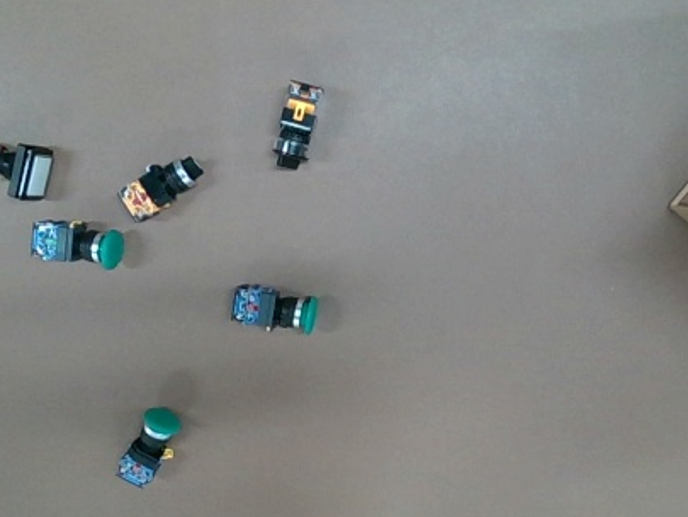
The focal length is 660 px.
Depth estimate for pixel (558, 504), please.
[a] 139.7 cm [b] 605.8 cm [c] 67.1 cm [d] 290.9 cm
[c]
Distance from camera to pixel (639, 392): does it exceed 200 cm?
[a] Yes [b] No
[b]
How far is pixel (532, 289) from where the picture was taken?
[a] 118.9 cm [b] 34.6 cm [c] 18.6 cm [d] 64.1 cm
[d]
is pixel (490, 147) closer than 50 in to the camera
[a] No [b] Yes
[b]
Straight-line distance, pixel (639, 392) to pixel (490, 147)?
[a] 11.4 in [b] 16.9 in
[a]
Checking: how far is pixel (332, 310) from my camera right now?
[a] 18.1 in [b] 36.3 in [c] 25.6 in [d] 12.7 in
[c]
